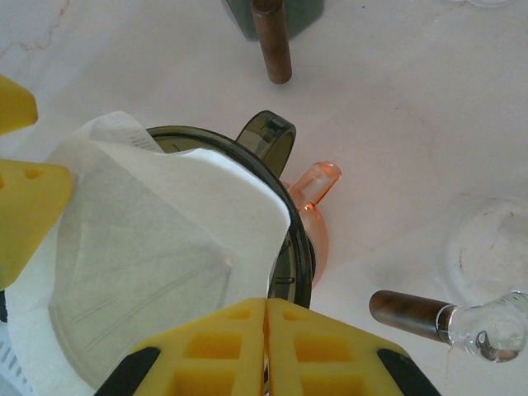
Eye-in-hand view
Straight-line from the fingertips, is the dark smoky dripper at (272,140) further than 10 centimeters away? No
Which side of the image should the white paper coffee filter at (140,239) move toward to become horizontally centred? Right
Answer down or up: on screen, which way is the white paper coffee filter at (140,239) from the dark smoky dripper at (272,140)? Down
